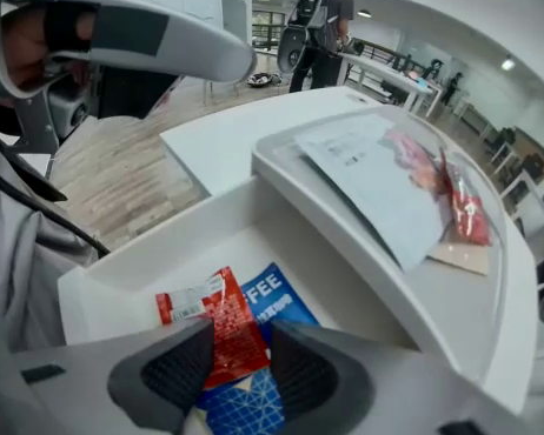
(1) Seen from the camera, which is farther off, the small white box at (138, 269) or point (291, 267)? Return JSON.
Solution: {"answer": "point (291, 267)"}
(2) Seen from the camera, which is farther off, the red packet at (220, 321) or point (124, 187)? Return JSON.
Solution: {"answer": "point (124, 187)"}
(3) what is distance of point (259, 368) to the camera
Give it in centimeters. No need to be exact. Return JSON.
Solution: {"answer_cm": 8}
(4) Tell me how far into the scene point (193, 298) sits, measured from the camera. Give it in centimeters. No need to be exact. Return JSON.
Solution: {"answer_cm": 10}
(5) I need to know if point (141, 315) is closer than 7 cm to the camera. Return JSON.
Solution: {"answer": false}
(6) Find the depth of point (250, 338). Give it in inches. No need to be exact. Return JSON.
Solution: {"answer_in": 3}
